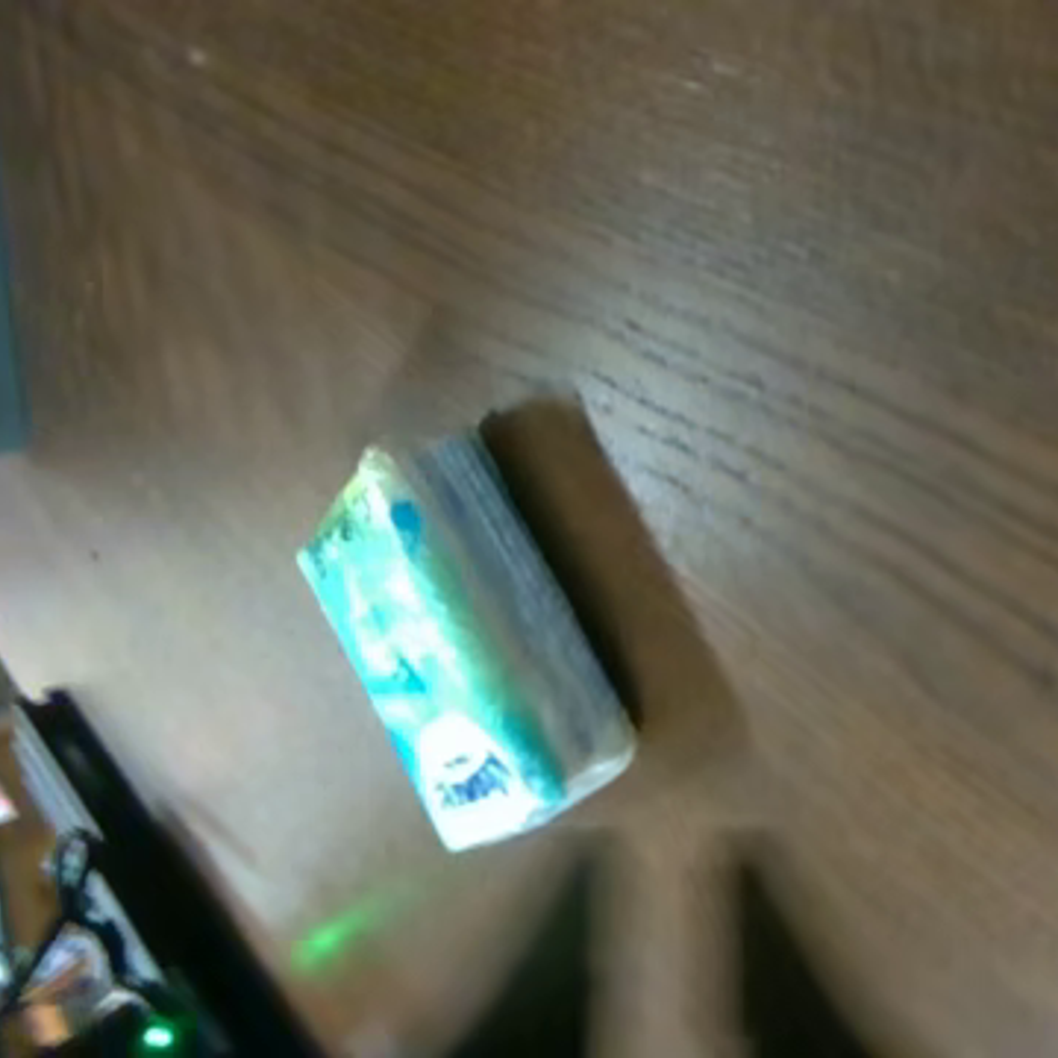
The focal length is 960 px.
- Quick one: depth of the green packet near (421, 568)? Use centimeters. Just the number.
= 17.8
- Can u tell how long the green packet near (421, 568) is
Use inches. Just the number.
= 3.0
